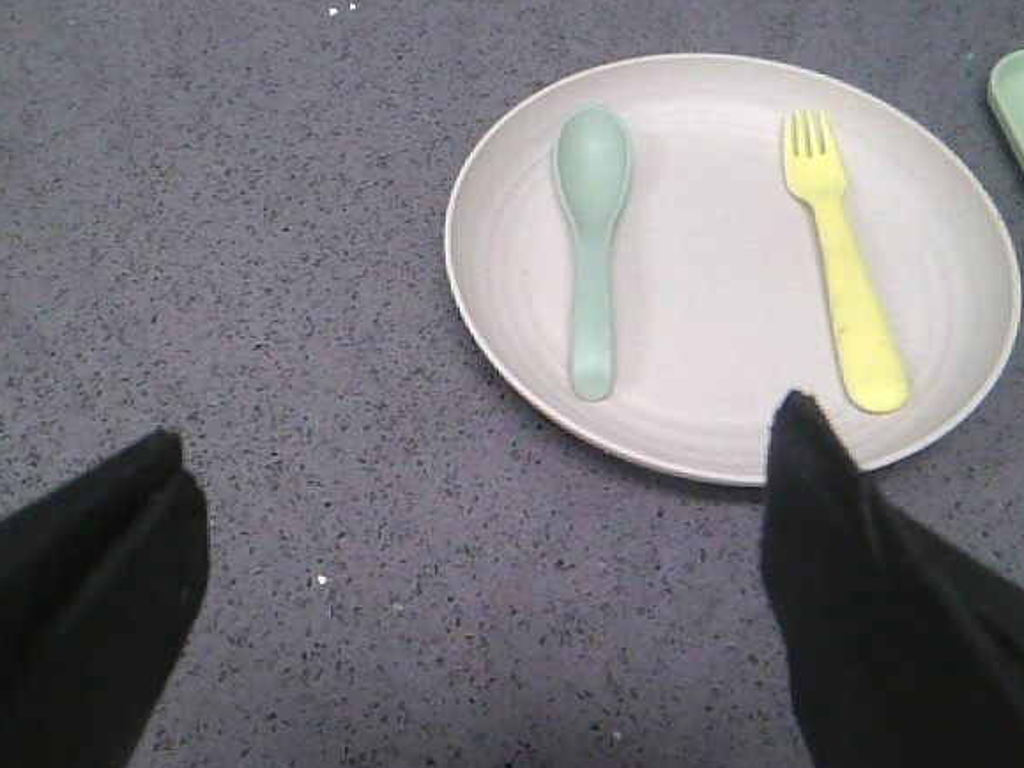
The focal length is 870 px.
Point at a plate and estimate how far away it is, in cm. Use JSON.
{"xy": [722, 331], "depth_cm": 36.0}
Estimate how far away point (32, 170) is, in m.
0.433
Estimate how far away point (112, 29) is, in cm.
50.5
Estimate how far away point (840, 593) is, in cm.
8.8
